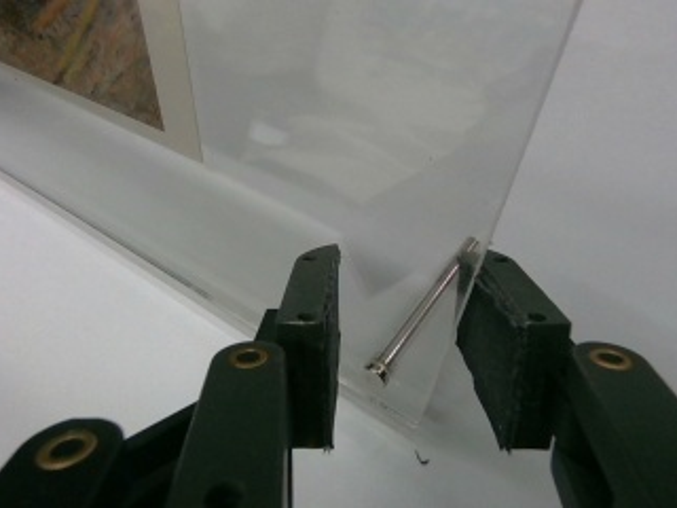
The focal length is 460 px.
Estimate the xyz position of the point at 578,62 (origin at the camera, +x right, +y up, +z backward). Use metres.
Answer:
(0.111, 0.089, -0.206)

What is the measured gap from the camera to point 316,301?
0.081 m

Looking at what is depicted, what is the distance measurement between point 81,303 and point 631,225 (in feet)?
0.656

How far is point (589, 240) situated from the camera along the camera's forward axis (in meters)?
0.158

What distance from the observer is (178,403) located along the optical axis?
14.4 cm

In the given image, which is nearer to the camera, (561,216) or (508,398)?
(508,398)

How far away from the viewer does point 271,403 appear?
61 mm

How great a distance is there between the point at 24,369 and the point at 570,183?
206mm

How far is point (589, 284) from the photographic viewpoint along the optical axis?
0.490 feet

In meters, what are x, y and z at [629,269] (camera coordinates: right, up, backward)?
(0.099, -0.005, -0.150)

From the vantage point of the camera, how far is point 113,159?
0.680 feet

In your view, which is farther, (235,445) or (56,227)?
(56,227)

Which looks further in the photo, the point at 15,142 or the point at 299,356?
the point at 15,142

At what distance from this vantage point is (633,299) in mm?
145

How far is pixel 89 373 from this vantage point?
6.08 inches

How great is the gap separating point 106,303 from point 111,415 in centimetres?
4.1

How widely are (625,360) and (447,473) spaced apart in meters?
0.074
